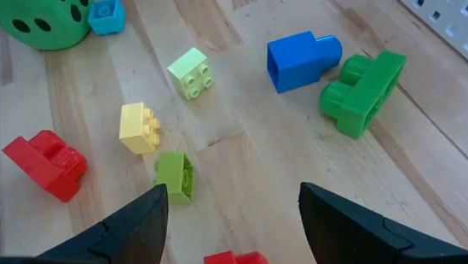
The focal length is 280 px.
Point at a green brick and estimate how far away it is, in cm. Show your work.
Position in the image: (354, 96)
Endpoints: (337, 121), (385, 50)
Size in the image = sqrt((385 - 337)^2 + (121 - 50)^2) = 86 px
Real size ≈ 6.6 cm
Depth = focal length * real size / size in the image = 280 * 6.6 / 86 = 21.5 cm
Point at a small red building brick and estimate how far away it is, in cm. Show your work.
Position in the image: (50, 161)
Endpoints: (18, 136), (78, 184)
Size in the image = sqrt((78 - 18)^2 + (184 - 136)^2) = 77 px
Real size ≈ 6.6 cm
Depth = focal length * real size / size in the image = 280 * 6.6 / 77 = 24.0 cm
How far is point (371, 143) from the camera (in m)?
0.215
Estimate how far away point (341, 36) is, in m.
0.263
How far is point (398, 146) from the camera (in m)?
0.210
